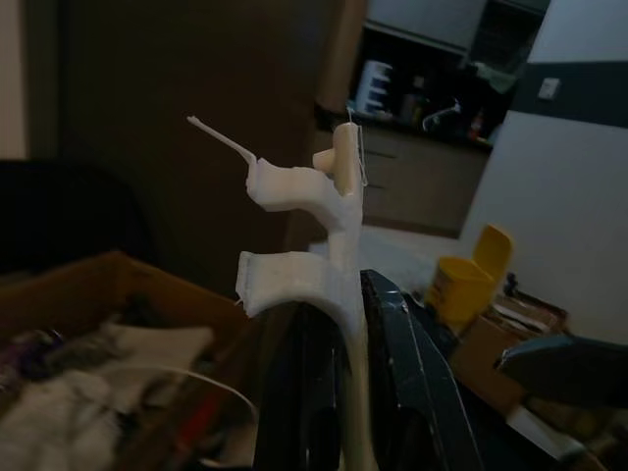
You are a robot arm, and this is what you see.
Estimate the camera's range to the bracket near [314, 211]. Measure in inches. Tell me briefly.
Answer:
Looks like 3.4 inches.
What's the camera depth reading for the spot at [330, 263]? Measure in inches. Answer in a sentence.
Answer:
That's 3.1 inches.
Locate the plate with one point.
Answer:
I can't tell, because I don't see any plate.
